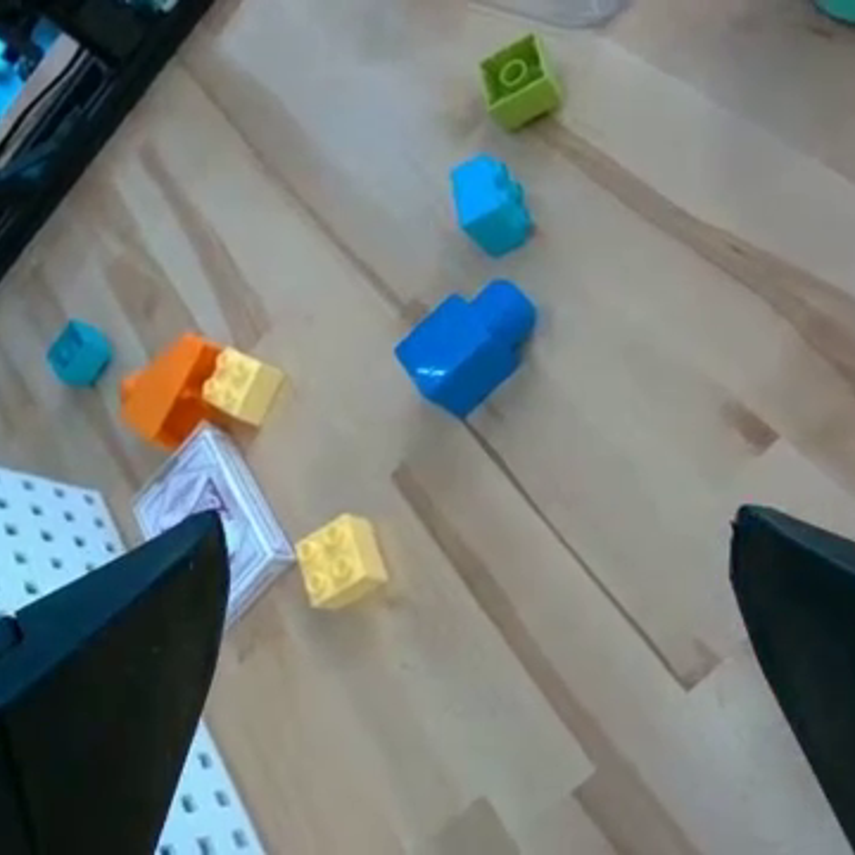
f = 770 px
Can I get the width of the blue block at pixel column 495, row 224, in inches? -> ~1.3 in
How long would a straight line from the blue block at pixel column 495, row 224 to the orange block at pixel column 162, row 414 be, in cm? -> ~20.7 cm
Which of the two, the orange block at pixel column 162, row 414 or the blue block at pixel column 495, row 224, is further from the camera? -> The orange block
